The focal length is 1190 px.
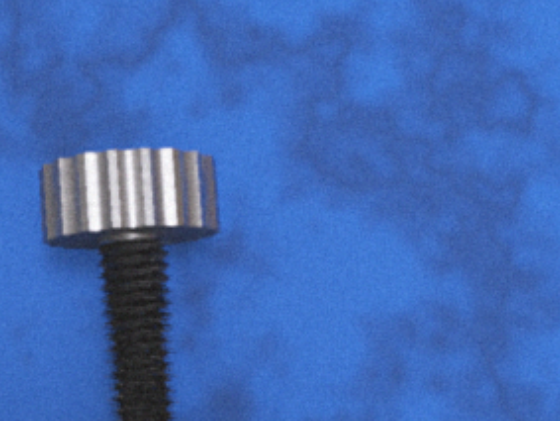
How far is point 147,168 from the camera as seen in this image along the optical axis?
0.120 meters

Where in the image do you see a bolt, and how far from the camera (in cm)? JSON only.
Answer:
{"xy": [131, 240], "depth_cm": 12.5}

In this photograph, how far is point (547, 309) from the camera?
14.1 centimetres

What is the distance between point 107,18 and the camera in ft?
0.464

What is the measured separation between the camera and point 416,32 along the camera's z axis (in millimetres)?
145
